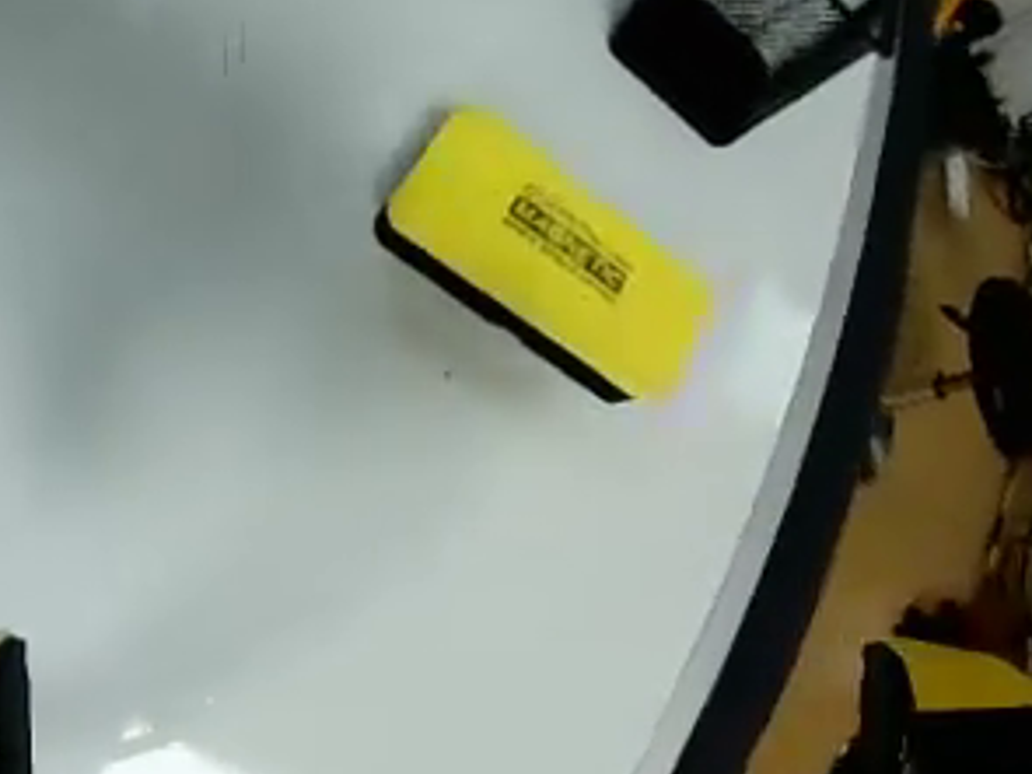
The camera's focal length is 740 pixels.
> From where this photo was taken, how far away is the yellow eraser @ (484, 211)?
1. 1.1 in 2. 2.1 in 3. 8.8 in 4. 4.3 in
3
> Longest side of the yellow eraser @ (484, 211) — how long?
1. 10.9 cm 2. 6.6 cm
1
